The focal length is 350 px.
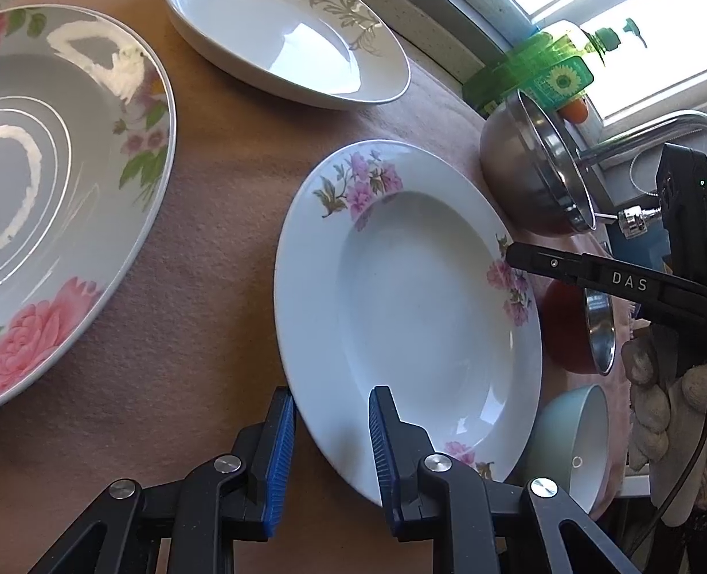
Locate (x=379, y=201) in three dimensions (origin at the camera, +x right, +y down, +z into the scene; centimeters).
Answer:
(1.3, -4.2, 17.0)

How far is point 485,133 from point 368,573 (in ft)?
1.099

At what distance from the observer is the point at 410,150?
192 mm

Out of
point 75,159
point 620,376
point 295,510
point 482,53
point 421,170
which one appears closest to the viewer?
point 75,159

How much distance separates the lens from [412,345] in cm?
17.2

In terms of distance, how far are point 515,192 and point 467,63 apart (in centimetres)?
28.8

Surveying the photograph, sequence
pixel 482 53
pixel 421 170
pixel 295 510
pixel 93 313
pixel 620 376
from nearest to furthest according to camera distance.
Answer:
pixel 93 313
pixel 295 510
pixel 421 170
pixel 482 53
pixel 620 376

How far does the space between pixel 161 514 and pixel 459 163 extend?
298 mm

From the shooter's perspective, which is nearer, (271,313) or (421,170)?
(271,313)

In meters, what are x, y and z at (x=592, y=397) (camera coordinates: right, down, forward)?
(0.194, 0.085, 0.225)

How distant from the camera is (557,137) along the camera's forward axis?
311mm

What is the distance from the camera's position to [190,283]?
0.126m

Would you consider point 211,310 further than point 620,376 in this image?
No

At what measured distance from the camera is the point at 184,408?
0.113 metres

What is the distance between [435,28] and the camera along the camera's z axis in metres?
0.369

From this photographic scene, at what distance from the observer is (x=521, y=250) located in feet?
0.727

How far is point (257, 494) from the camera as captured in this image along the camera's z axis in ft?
0.217

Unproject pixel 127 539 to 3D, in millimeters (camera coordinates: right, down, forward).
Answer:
(-44, 49, 45)

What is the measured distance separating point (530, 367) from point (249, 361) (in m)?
0.184

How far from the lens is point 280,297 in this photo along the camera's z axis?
0.383 feet

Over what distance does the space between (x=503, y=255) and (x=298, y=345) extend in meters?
0.173

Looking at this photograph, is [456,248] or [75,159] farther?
[456,248]

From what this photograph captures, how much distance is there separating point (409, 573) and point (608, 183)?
861 mm
